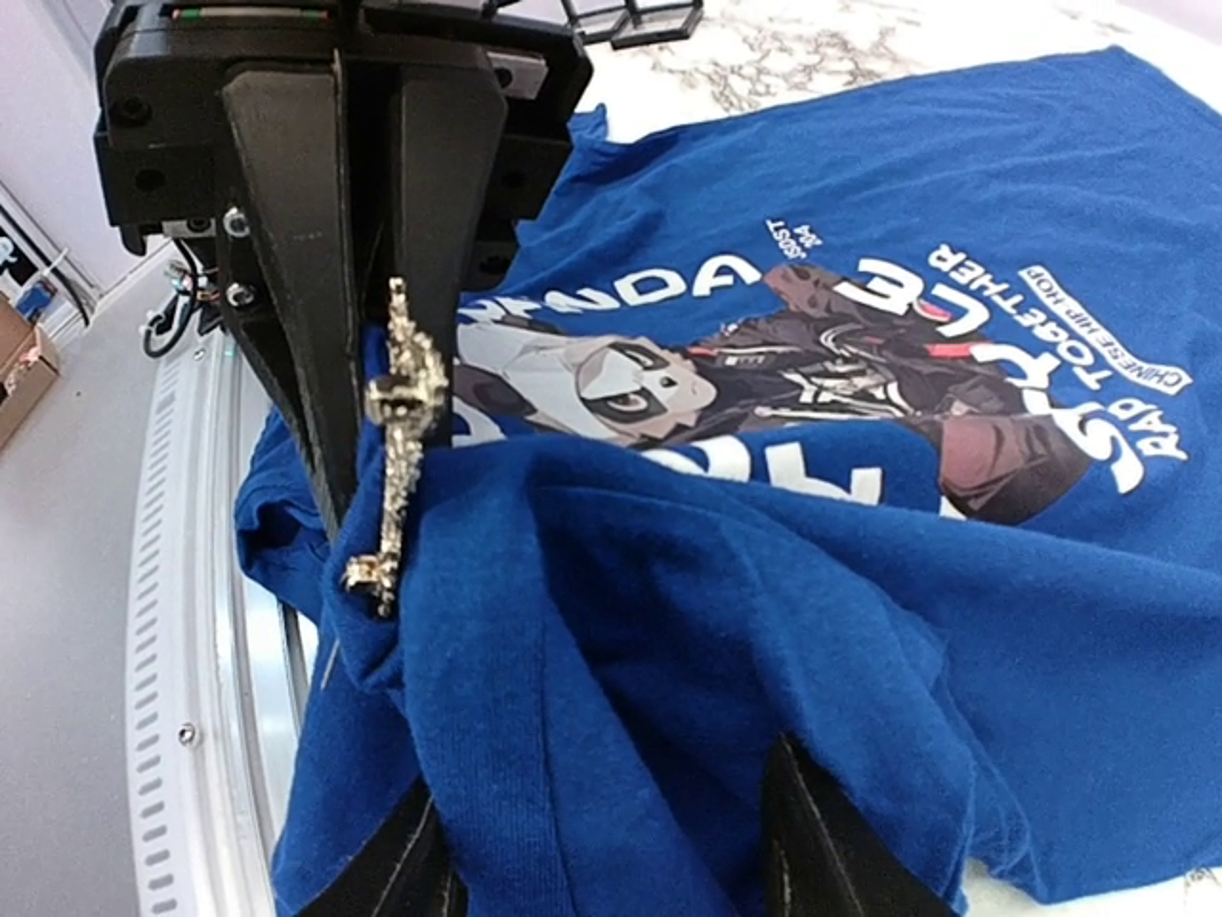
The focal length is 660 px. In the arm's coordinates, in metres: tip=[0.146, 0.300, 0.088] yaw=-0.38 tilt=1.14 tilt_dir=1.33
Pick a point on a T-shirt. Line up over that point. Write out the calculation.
T-shirt: at (905, 316)
Going straight down, the gripper lands at: (602, 788)
Offset right in the picture ≈ 0.099 m
Offset up in the picture ≈ 0.161 m
Picture right, in the arm's axes = (cos(yaw), sin(yaw)) = (cos(-0.38), sin(-0.38)) = (0.929, -0.371)
Picture up, in the arm's axes = (-sin(yaw), cos(yaw)) = (0.371, 0.929)
Move = offset right × picture right + offset up × picture up = 0.099 × (0.929, -0.371) + 0.161 × (0.371, 0.929) = (0.152, 0.113) m
Goal = tip + move = (0.146, 0.300) + (0.152, 0.113) = (0.298, 0.413) m
Length of the move = √(0.152² + 0.113²) = 0.189 m
Lined up to begin with (within 0.02 m)? 0.189 ≥ 0.02, so no
